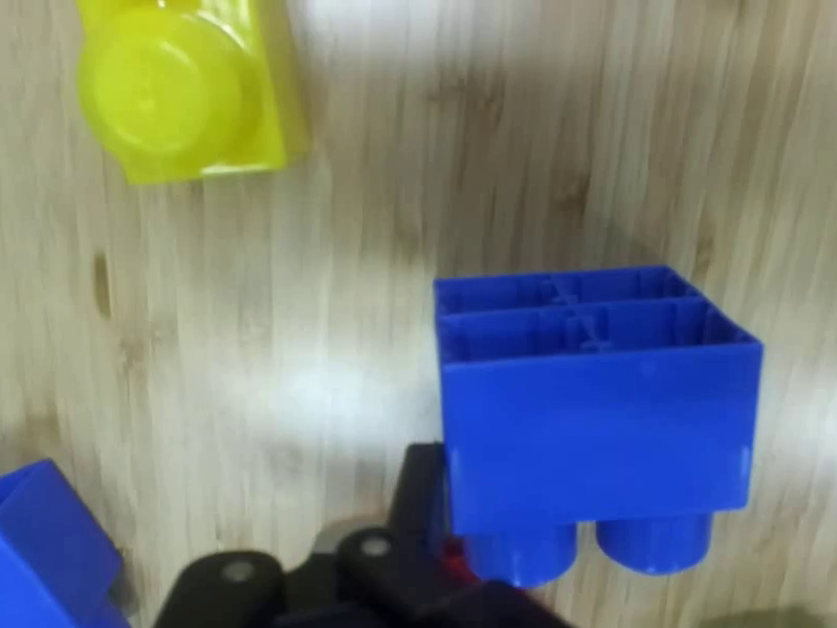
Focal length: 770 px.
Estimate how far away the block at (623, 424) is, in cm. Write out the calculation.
Real span ≈ 5.9 cm
Opposite edges: (444, 435), (756, 417)
Span in the image = sqrt((756 - 444)^2 + (435 - 417)^2) = 313 px
Distance from the camera = focal length * real span / span in the image = 770 * 5.9 / 313 = 14.5 cm
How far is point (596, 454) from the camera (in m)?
0.145
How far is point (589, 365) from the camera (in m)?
0.139
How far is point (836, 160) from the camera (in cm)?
19.8
